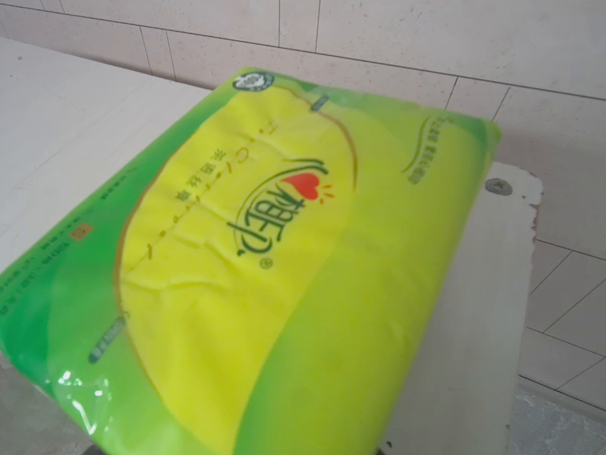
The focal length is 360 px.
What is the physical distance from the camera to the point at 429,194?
111mm

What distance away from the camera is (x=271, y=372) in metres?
0.073

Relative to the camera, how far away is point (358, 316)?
84 mm

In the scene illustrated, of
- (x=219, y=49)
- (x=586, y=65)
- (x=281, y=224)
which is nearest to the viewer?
(x=281, y=224)

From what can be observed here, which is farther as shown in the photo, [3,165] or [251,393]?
[3,165]

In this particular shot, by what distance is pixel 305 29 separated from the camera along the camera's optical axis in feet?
1.126

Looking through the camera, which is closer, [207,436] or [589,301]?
[207,436]

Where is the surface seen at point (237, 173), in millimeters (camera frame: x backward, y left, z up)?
(-113, 22, 16)

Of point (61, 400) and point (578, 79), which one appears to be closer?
point (61, 400)

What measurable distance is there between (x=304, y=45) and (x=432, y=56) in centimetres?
10.9

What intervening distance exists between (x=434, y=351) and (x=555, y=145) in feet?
0.862

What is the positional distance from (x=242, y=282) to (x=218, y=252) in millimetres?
12

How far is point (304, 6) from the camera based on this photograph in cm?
33.2

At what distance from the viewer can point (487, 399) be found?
13.7cm

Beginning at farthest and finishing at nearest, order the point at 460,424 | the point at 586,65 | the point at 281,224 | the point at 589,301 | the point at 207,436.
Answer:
the point at 589,301 > the point at 586,65 > the point at 460,424 > the point at 281,224 > the point at 207,436

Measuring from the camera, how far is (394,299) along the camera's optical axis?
0.089m

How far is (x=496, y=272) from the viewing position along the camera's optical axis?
0.174 m

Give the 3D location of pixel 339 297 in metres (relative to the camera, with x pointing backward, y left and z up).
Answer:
(-0.086, -0.008, -0.016)

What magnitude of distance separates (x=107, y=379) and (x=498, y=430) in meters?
0.126

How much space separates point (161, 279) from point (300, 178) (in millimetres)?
50

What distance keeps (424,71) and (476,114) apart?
0.180 ft

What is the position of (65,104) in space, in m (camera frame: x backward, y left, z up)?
(-0.250, 0.182, 0.089)

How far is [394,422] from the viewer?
12.8 cm
